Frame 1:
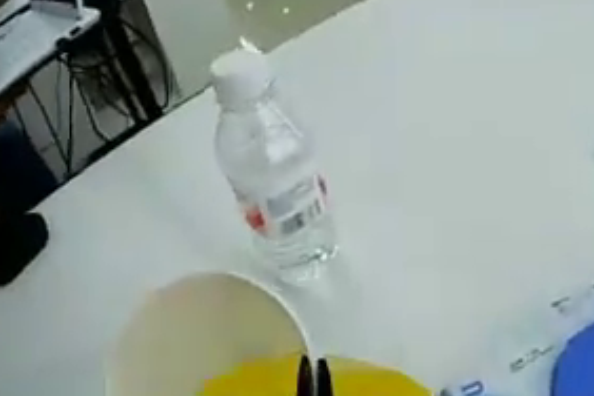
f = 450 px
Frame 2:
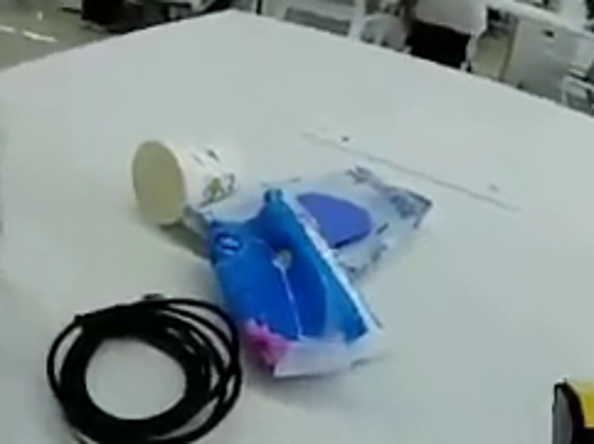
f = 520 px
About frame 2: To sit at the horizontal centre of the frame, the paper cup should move right.
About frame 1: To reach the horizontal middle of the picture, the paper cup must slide right.
